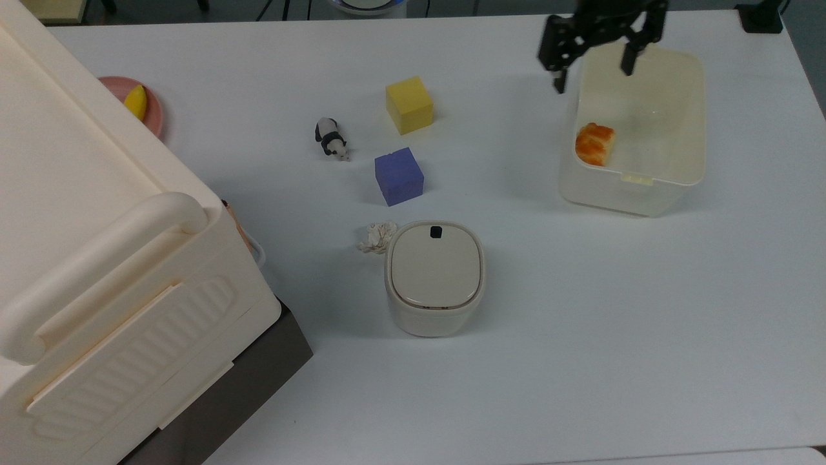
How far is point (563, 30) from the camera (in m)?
0.653
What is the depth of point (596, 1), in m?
0.625
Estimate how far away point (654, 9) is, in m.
0.674
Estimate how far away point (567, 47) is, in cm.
70.2
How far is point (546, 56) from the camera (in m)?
0.694
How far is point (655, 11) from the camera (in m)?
0.671
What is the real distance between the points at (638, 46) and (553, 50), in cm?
11.9
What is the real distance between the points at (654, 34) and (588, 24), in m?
0.098
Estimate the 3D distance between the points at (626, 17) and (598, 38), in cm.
4.0
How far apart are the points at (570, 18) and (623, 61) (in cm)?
12.6
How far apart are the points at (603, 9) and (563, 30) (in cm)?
4.6
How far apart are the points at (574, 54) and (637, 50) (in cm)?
9.1
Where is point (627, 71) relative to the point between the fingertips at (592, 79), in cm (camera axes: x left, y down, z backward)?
-4.3, -0.9, 0.5
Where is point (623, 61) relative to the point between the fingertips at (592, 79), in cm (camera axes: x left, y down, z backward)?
-3.9, -2.3, 0.0
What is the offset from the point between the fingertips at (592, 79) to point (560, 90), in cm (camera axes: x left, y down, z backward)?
4.6, 1.7, 1.5
